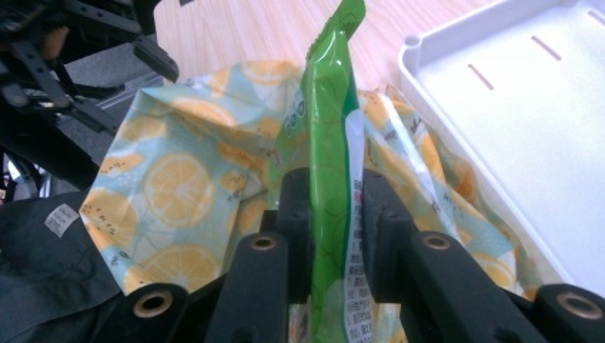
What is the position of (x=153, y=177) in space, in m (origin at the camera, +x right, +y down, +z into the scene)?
(-0.093, 0.003, 0.194)

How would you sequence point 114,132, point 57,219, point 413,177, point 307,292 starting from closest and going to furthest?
point 307,292 → point 413,177 → point 114,132 → point 57,219

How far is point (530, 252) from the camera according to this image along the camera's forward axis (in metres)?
0.191

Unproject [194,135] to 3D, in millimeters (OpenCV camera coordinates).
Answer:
(-75, -26, 218)

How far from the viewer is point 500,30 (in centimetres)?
28.9

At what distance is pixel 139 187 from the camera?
0.614 ft

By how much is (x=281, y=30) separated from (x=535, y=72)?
26.2cm

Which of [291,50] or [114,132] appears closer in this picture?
[114,132]

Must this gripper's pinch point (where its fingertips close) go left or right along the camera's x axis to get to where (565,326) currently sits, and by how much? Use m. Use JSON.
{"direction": "right", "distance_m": 0.036}

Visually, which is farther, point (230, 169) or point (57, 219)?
point (57, 219)

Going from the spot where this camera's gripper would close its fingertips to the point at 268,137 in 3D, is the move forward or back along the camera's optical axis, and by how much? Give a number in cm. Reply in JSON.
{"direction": "forward", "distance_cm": 9.3}

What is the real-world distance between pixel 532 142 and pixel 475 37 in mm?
112

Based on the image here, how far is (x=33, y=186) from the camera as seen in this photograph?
1.066m

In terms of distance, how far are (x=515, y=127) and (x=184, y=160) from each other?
260 mm

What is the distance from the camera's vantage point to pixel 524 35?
0.938 ft

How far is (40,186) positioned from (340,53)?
1354mm

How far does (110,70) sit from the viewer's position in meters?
1.251

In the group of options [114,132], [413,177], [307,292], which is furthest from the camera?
[114,132]

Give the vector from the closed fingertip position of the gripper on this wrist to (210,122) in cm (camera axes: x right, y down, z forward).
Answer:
(-6.8, -4.1, 8.8)

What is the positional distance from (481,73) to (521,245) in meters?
0.162

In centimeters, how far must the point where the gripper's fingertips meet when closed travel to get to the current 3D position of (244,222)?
14.6

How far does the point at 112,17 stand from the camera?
234 mm

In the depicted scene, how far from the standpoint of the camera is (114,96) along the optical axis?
3.875 feet

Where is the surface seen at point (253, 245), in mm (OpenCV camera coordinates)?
(-11, 17, 72)

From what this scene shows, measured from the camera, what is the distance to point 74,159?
454 mm

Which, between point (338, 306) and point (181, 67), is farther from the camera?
point (181, 67)

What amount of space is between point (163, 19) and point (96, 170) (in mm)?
260
